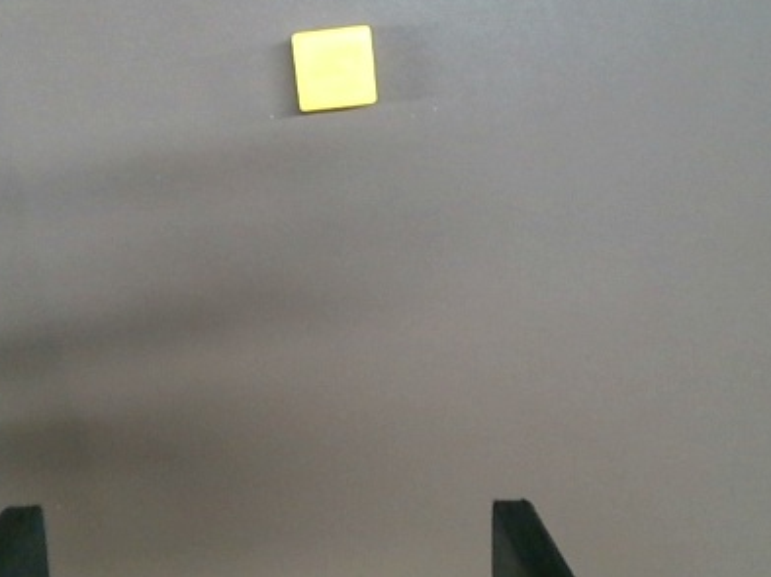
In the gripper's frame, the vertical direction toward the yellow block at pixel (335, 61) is up.
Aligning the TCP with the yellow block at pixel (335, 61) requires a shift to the right.
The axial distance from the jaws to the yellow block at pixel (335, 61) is 13.4 in.
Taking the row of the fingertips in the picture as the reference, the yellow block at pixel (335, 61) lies above it.
